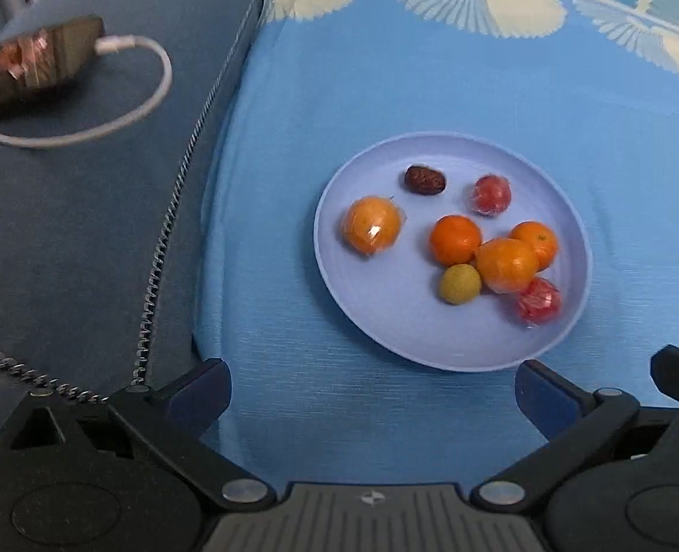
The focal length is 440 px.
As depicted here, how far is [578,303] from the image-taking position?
0.263 m

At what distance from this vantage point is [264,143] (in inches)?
14.13

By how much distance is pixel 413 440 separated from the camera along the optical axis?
25.0 centimetres

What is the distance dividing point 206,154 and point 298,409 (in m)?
0.208

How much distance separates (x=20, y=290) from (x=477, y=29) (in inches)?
21.49

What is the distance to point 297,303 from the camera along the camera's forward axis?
29.0 centimetres

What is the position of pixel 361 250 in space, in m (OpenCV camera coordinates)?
(0.015, -0.018, 0.301)

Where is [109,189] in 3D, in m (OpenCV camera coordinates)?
(-0.125, -0.045, 0.211)

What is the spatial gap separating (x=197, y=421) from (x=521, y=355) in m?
0.208

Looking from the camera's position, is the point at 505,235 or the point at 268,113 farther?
the point at 268,113

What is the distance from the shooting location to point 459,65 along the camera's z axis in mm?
432

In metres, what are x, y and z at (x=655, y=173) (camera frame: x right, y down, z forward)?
(0.321, -0.102, 0.351)

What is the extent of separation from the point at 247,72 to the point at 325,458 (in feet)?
1.186

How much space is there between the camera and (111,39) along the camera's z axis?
0.646 ft

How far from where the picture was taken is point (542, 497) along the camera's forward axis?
0.058m

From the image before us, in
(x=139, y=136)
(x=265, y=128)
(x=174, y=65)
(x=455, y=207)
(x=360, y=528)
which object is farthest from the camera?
(x=265, y=128)

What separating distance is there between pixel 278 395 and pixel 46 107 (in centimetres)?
21.5

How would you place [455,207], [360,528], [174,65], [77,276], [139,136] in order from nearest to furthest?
[360,528]
[77,276]
[139,136]
[174,65]
[455,207]

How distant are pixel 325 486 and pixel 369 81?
0.422 metres

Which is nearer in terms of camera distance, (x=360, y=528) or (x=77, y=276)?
(x=360, y=528)

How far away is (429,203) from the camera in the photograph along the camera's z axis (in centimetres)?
32.9

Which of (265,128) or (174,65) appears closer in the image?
(174,65)

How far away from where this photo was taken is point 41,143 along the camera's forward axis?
0.175 metres
